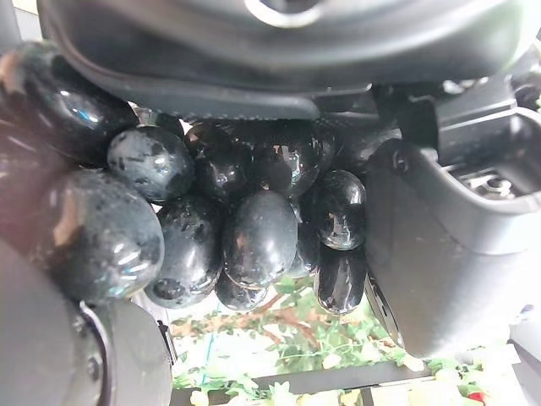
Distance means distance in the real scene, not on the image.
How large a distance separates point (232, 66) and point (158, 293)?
64mm

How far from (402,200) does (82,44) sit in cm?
7.3

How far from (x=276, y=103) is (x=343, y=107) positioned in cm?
1.6

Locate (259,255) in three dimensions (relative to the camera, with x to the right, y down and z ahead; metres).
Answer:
(-0.007, 0.012, 0.071)

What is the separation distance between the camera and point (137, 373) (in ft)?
0.265

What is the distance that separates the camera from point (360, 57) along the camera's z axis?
0.145ft

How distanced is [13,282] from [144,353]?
49 millimetres

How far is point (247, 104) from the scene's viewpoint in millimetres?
54

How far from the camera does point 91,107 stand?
0.060m

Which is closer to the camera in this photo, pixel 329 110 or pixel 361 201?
pixel 329 110

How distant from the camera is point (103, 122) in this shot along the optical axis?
0.207 feet

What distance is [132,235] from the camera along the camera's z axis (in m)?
0.060

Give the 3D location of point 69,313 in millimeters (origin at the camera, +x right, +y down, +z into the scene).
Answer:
(-51, 24, 60)

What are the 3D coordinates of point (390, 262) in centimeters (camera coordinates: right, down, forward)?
(3.2, 1.5, 7.8)

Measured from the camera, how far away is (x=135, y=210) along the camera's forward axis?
0.063 metres

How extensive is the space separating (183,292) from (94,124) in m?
0.049

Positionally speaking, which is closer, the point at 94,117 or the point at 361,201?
the point at 94,117

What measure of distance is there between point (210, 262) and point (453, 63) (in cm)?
7.4

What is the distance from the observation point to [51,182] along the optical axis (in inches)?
2.33

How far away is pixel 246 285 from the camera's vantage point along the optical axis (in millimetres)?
75
